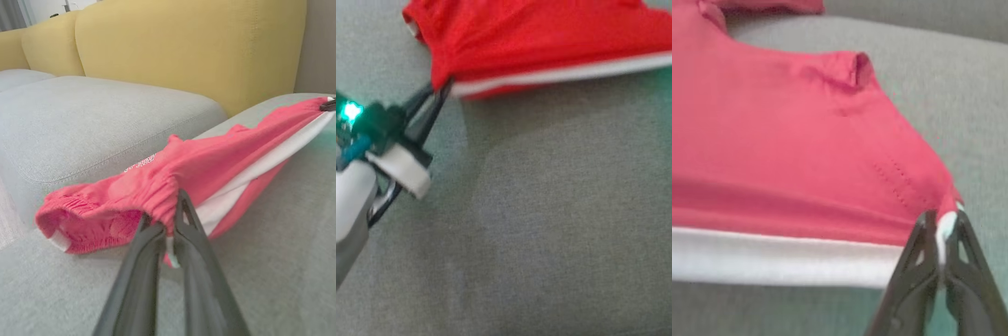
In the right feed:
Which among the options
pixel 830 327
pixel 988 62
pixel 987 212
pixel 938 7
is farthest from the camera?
pixel 938 7

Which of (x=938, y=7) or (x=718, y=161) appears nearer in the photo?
(x=718, y=161)

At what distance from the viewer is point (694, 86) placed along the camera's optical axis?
19.4 cm

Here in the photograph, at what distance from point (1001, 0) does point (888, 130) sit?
0.270 m

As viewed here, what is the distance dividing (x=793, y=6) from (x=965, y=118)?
0.152 metres

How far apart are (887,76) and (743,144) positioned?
8.7cm

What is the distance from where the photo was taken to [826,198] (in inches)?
5.47

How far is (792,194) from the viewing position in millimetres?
141

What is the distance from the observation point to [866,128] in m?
0.166

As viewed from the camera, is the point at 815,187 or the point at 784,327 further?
the point at 815,187

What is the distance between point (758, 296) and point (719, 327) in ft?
0.049

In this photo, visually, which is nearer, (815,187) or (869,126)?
(815,187)

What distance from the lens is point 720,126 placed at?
0.173m

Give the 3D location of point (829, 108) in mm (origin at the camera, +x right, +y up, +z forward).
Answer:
(-4, 29, 180)

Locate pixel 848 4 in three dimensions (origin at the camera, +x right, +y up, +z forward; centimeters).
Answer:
(1.0, 16.8, 37.2)

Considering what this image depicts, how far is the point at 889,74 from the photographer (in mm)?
201

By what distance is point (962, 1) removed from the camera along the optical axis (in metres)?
0.340

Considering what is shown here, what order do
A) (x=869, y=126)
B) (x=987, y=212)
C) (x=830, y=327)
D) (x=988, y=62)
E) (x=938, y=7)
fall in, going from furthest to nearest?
(x=938, y=7)
(x=988, y=62)
(x=869, y=126)
(x=987, y=212)
(x=830, y=327)

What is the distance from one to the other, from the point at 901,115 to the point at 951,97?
0.043 m

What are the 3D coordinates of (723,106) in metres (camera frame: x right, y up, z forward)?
(-0.053, 0.028, 0.183)

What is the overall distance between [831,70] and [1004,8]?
0.817ft

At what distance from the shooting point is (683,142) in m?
0.167

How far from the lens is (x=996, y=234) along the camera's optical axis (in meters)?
0.136
